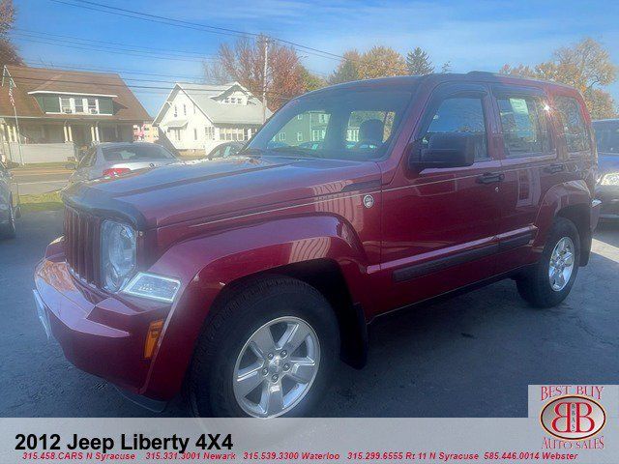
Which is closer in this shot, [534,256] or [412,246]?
[412,246]

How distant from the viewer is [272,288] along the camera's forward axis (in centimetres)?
250

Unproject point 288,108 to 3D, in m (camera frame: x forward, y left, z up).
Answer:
(4.38, 0.19, 1.12)

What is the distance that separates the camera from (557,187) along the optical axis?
13.9 ft

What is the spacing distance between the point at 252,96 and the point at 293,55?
9311mm

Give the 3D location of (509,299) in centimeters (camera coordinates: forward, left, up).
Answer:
(494, -204, -69)

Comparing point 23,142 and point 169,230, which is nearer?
point 169,230

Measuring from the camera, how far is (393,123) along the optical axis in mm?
3238

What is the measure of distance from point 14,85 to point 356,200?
41.0 m

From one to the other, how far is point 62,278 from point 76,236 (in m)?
0.29

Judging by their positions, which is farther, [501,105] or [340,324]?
[501,105]

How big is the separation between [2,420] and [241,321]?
1728 millimetres

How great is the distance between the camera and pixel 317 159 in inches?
130

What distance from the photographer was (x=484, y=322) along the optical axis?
4320 mm

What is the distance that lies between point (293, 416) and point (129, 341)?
3.53 ft

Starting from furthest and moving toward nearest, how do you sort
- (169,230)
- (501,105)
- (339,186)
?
(501,105)
(339,186)
(169,230)

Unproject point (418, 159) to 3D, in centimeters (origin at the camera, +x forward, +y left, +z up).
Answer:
(310, -70, 47)

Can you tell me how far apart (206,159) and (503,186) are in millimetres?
2394

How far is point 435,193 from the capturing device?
10.6ft

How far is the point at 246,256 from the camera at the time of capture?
2.35 m

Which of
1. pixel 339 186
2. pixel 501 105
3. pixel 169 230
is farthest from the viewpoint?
pixel 501 105

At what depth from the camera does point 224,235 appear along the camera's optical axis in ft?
7.77

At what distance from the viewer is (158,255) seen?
2.25 m
